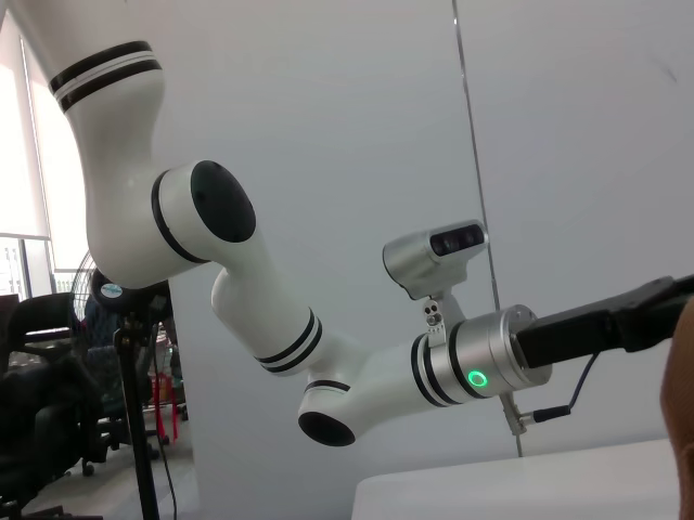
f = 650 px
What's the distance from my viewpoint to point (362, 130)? Approximately 80.9cm.
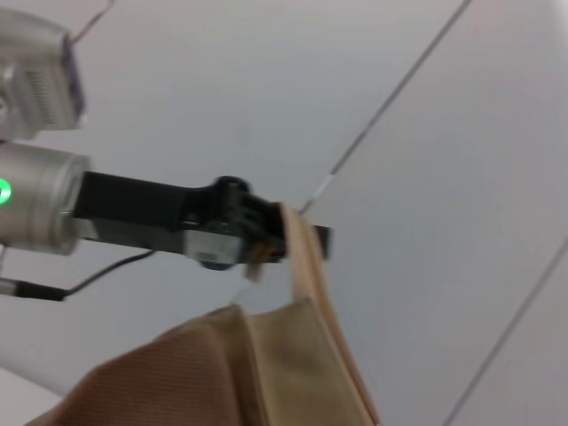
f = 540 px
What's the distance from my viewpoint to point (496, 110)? Approximately 75.4cm.
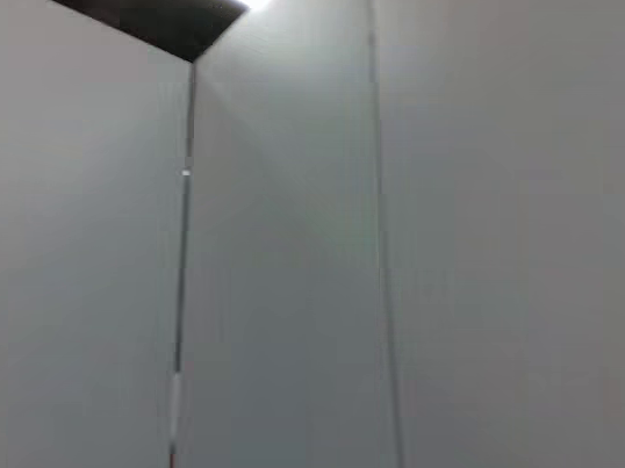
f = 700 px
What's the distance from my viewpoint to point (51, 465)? Approximately 80.7cm.
